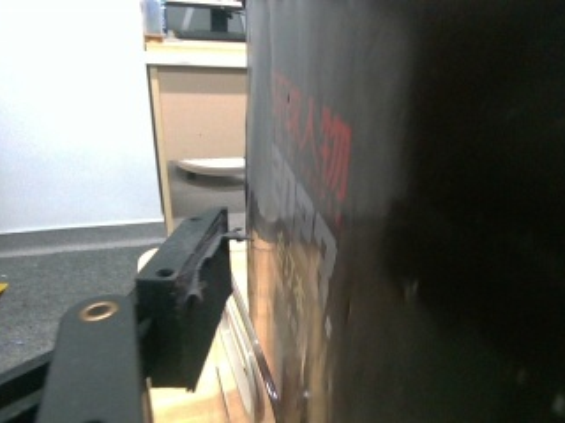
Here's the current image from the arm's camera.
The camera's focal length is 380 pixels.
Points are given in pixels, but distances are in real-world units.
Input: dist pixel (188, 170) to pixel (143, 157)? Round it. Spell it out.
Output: sixty-one centimetres
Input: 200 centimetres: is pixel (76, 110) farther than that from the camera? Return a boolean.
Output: false
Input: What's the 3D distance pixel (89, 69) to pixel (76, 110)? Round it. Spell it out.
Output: fifteen centimetres
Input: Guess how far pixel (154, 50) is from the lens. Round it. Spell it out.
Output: one hundred thirty-two centimetres
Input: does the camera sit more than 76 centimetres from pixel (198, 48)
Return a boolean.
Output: true
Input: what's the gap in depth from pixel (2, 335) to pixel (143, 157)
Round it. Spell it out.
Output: thirty-two centimetres
